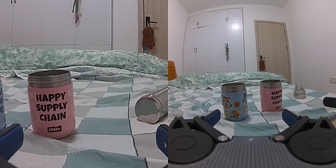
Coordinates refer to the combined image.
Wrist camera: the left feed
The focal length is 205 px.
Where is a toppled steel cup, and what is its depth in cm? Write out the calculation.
Pixel: (157, 104)
Edge pixels: (153, 92), (163, 118)
Span in pixels = sqrt((163 - 153)^2 + (118 - 92)^2) = 28 px
Physical span ≈ 5.9 cm
Distance from the camera = focal length * physical span / span in pixels = 205 * 5.9 / 28 = 43.2 cm
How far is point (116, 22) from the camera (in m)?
2.337
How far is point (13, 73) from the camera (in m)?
1.162
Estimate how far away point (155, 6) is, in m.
2.247
